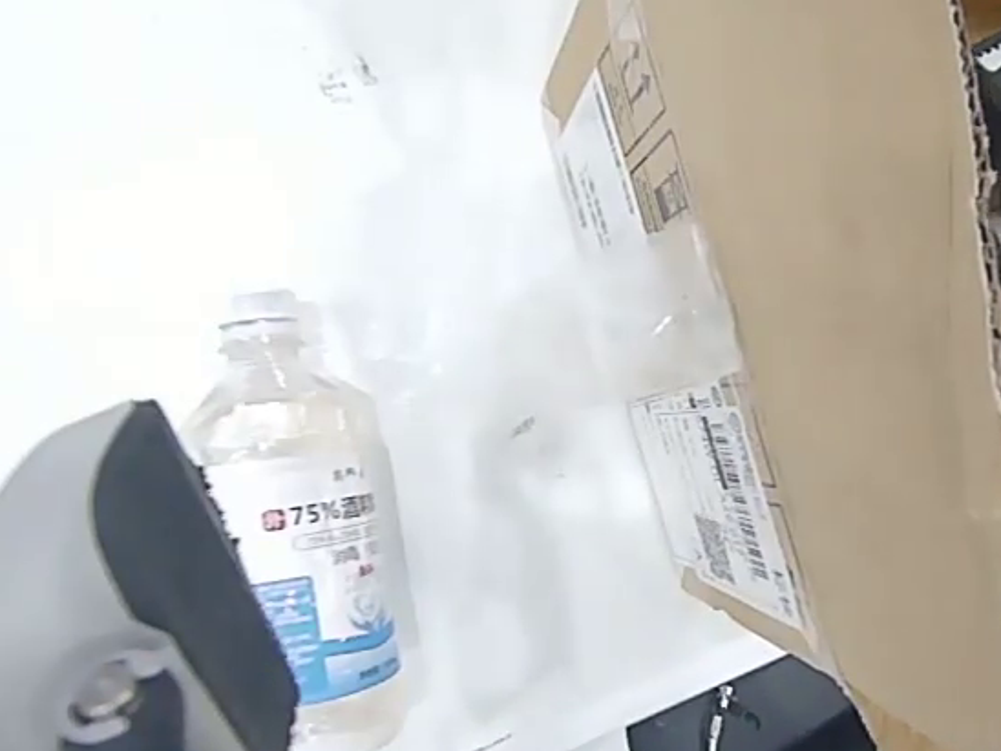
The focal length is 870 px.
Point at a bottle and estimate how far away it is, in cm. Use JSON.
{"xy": [289, 446], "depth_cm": 32.2}
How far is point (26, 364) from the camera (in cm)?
34.0
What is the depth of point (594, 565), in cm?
40.3
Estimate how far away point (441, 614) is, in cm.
38.6
